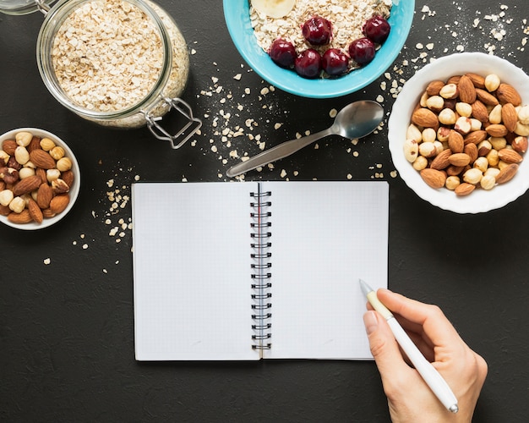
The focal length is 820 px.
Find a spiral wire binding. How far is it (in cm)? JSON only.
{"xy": [260, 270], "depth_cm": 70.4}
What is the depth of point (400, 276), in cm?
70.3
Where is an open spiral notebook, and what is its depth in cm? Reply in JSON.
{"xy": [256, 270], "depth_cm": 70.6}
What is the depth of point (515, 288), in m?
0.70
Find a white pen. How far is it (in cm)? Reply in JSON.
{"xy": [413, 352], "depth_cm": 63.2}
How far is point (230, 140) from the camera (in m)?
0.70
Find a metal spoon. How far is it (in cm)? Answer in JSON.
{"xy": [342, 127], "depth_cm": 68.2}
